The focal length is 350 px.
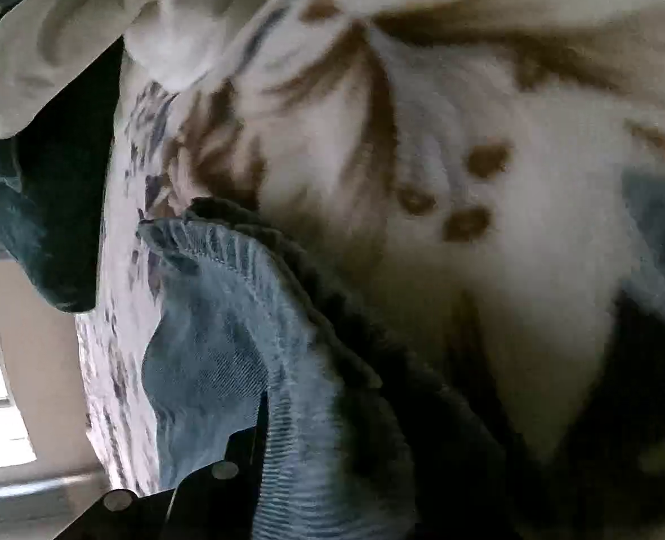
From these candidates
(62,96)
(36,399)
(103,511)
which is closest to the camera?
(103,511)

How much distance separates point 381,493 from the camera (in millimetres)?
60

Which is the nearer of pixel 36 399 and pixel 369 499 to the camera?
pixel 369 499

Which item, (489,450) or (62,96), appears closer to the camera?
(489,450)

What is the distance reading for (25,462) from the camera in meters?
1.494

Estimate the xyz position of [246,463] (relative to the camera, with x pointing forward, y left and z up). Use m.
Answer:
(0.075, 0.021, -0.048)

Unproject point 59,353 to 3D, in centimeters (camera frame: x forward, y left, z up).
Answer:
(145.6, 150.4, -42.2)

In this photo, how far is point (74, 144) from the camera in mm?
438

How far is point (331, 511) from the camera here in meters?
0.057

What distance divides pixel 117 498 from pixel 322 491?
47 millimetres

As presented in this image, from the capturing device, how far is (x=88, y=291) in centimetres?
53.9

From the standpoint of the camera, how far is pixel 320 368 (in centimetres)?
8.0

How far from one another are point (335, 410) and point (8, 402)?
2.559 m

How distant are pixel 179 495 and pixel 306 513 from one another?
0.029m

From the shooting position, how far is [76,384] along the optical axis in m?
1.543

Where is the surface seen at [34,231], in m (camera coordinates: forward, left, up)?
(0.452, 0.523, 0.091)

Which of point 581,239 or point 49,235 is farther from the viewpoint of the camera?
point 49,235

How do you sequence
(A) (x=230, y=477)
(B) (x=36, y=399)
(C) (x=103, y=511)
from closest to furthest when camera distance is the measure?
(C) (x=103, y=511), (A) (x=230, y=477), (B) (x=36, y=399)

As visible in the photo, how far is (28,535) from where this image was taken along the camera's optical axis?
1.180 m

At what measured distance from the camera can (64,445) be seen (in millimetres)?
1529

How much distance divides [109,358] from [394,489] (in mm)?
577

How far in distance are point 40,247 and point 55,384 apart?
161.6 cm

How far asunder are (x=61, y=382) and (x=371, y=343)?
2.172 metres
